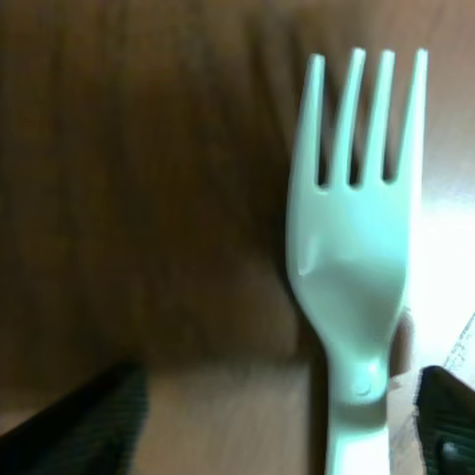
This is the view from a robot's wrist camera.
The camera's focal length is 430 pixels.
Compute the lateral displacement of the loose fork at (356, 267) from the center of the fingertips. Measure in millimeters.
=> Right 15 mm.
